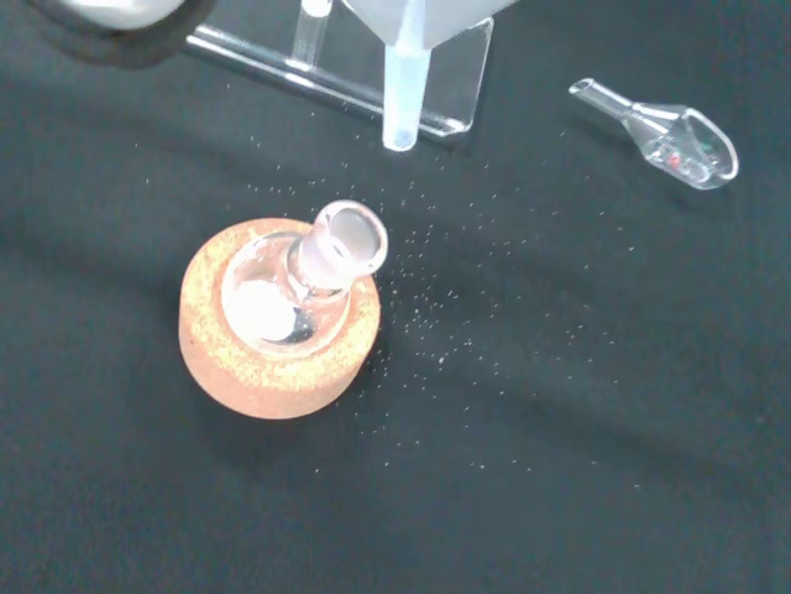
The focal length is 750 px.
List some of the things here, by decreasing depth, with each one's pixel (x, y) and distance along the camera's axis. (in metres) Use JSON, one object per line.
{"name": "glass weighing funnel", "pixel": [680, 141], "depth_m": 0.447}
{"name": "clear acrylic stand", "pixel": [318, 48], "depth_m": 0.414}
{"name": "cork ring stand", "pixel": [244, 380], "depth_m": 0.281}

